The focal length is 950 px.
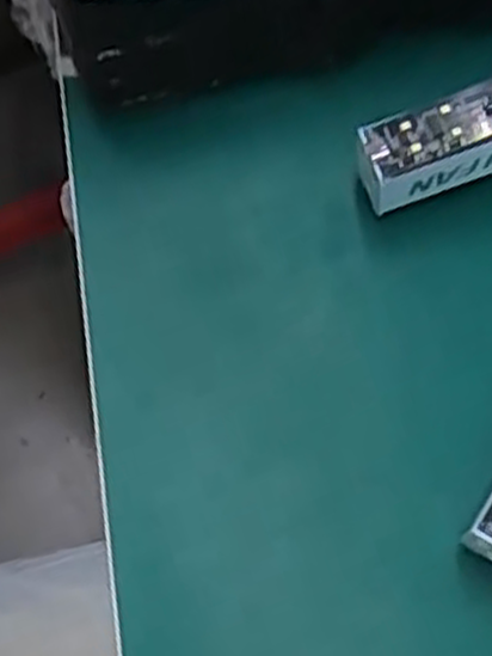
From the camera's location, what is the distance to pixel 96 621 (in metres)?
0.43

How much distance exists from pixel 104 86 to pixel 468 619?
10.16 inches

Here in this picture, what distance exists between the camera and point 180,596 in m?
0.34

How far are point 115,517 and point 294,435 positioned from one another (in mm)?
76

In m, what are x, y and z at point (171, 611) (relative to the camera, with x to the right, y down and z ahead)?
(-0.027, 0.104, 0.340)

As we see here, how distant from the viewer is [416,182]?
38.4cm

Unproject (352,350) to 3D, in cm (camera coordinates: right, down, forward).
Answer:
(4.3, 1.0, 38.4)

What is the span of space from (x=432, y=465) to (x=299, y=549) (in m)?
0.06

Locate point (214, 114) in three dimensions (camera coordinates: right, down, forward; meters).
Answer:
(-0.014, -0.090, 0.422)

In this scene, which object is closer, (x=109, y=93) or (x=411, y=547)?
(x=411, y=547)

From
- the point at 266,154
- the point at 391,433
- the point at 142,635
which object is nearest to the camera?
the point at 142,635

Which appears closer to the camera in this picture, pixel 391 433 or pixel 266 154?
pixel 391 433

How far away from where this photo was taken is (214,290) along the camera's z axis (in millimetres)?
389

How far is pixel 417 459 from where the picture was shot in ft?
1.20

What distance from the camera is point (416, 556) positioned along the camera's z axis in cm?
34.8

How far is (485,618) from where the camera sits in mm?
336

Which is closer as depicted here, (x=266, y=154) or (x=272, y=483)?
(x=272, y=483)

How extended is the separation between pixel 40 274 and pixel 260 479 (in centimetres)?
85.9

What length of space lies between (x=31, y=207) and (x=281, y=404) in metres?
0.80

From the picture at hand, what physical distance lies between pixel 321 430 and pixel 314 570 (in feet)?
0.18

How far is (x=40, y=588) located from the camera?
45.1cm

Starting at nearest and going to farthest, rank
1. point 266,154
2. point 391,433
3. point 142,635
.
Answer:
point 142,635 < point 391,433 < point 266,154

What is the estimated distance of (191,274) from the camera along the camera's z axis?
0.39 meters
